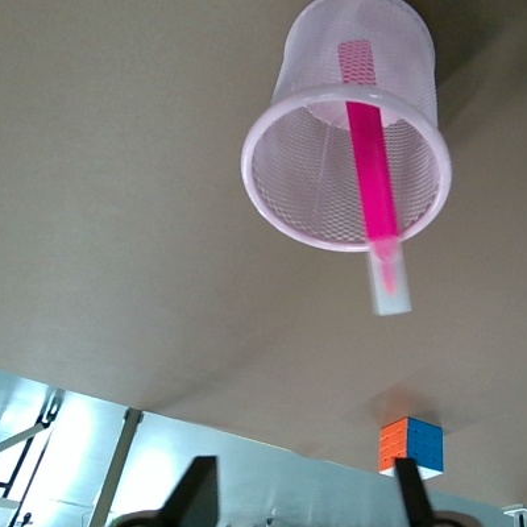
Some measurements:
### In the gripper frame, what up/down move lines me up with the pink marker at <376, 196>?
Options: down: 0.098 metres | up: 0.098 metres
up: 0.098 metres

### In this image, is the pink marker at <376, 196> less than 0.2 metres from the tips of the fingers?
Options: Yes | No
Yes

